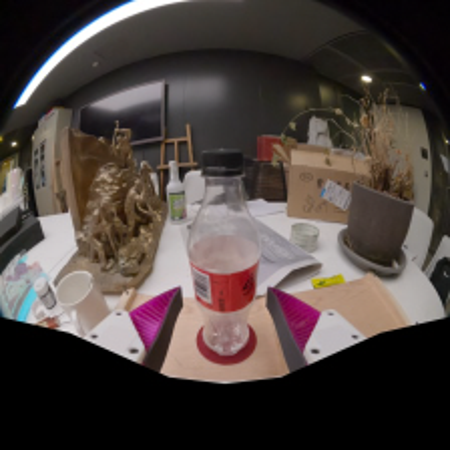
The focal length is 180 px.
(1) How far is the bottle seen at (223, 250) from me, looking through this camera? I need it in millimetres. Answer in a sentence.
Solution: From where the picture was taken, the bottle seen at (223, 250) is about 122 millimetres away.
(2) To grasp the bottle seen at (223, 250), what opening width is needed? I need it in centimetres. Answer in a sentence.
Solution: The width across the bottle seen at (223, 250) works out to 5.5 centimetres.
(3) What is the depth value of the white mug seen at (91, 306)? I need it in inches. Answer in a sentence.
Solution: The white mug seen at (91, 306) is at a depth of 7.0 inches.
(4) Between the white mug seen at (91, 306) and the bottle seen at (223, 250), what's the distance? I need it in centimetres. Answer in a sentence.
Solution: The white mug seen at (91, 306) and the bottle seen at (223, 250) are 23.2 centimetres apart.
